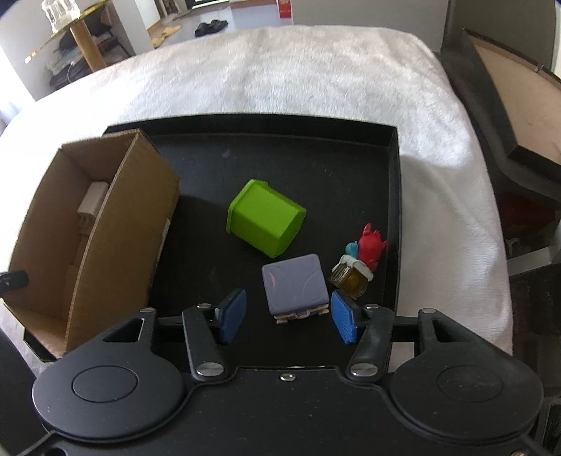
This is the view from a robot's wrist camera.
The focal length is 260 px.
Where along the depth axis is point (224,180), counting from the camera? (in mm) About 267 millimetres
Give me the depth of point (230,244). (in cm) About 23.7 centimetres
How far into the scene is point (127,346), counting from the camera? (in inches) About 2.4 inches
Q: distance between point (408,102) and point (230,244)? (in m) About 0.301 metres
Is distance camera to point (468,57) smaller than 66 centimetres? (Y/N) Y
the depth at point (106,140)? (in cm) About 19.3 centimetres
